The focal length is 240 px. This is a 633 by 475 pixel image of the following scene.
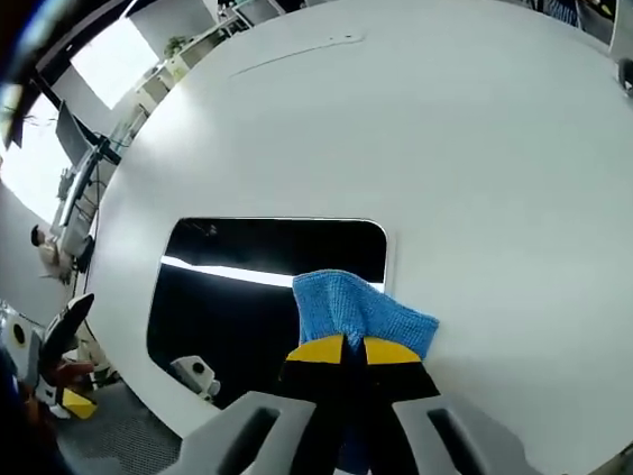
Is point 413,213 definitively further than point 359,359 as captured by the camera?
Yes

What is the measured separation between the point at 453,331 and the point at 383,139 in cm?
15.9

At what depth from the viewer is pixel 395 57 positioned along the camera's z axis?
241 mm

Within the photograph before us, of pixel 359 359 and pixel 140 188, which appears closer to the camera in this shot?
pixel 359 359

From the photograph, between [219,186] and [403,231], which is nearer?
[403,231]

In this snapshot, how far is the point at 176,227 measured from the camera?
0.231 metres

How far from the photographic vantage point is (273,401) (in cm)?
5.8

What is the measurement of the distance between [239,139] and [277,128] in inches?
2.13

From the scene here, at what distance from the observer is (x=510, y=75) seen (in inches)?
6.69

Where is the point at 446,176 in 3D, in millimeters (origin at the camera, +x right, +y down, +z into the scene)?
(94, -45, 151)

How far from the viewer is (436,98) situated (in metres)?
0.187

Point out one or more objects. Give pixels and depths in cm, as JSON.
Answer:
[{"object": "cloth", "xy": [361, 311], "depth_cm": 11.1}]

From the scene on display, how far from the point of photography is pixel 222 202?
0.220 metres

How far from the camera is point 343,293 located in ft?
0.376

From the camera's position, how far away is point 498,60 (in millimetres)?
187

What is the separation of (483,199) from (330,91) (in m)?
0.209

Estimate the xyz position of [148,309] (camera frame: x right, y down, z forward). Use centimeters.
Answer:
(-19.2, 8.1, 20.9)

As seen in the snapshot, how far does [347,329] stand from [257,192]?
0.487 feet
